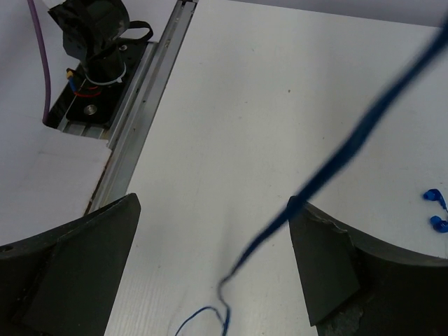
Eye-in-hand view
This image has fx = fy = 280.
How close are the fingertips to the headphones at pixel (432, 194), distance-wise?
About 36.2 cm from the headphones at pixel (432, 194).
